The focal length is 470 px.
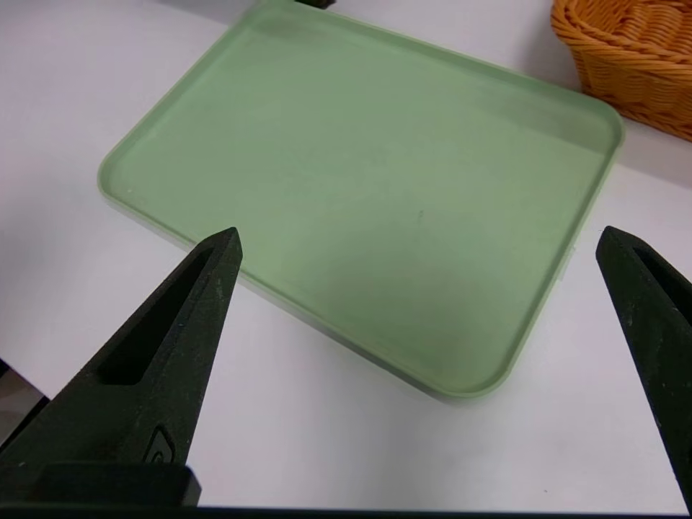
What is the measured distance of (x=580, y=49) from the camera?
1.000 ft

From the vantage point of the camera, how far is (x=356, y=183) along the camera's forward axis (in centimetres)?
38.3

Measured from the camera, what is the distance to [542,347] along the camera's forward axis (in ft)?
0.991

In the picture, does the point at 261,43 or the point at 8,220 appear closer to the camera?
the point at 8,220

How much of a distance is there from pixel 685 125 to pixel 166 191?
1.389ft

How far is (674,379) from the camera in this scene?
0.266 feet

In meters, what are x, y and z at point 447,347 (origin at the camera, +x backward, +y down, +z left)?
(-0.313, 0.060, -0.069)

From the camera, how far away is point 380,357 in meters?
0.316

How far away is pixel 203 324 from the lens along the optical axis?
9.7 cm

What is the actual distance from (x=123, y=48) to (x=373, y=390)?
0.453 meters

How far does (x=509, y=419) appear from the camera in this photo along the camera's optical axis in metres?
0.287

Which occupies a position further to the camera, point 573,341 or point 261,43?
point 261,43

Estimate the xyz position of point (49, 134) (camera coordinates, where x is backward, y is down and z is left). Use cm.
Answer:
(-47.4, -12.2, 28.9)

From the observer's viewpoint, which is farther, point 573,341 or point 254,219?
point 254,219

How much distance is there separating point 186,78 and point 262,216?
18.3 centimetres

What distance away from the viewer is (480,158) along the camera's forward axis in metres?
0.373

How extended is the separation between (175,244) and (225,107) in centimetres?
14.4

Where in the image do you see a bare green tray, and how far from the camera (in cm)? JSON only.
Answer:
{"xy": [374, 217], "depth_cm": 36.6}
